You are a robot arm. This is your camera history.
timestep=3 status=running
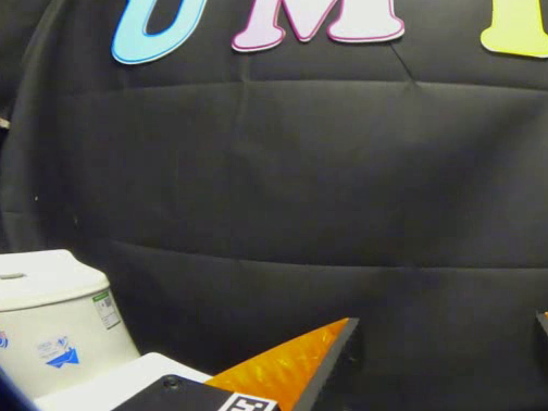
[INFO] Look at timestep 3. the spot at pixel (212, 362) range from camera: 73 centimetres
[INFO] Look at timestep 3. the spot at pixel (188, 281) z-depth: 73 centimetres
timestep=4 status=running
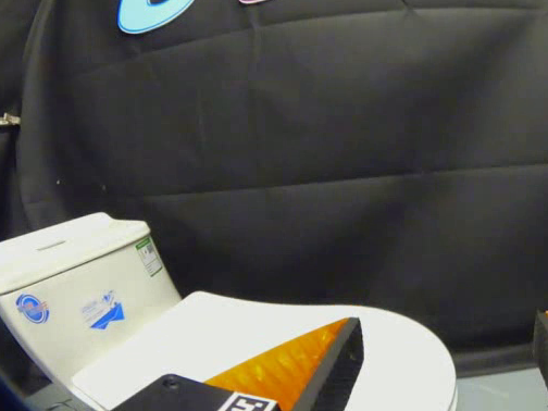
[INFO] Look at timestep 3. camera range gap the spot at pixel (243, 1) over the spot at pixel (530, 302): 18 centimetres
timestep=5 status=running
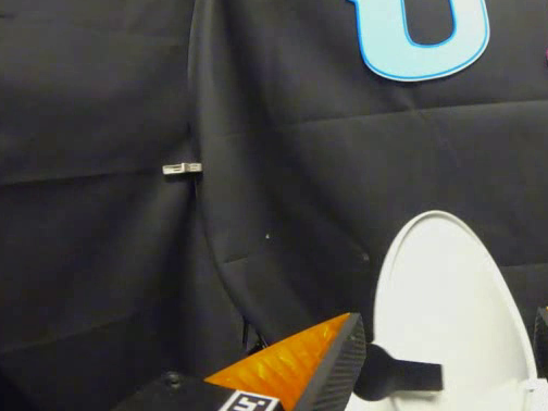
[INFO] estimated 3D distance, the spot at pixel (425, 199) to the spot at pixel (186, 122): 72 centimetres
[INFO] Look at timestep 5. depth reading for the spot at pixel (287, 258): 96 centimetres
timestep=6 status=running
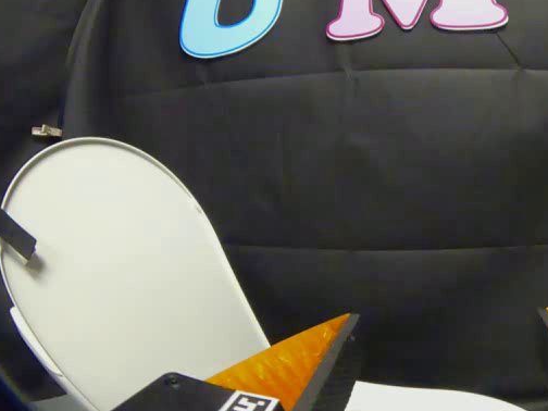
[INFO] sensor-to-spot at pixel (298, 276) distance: 72 centimetres
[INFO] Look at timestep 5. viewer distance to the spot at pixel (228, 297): 110 centimetres
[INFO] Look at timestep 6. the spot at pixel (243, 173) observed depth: 74 centimetres
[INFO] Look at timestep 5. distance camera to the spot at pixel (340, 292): 89 centimetres
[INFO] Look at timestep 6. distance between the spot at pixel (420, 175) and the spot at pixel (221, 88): 48 centimetres
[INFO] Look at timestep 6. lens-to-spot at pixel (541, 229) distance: 50 centimetres
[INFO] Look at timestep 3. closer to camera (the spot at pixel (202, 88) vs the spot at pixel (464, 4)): the spot at pixel (464, 4)
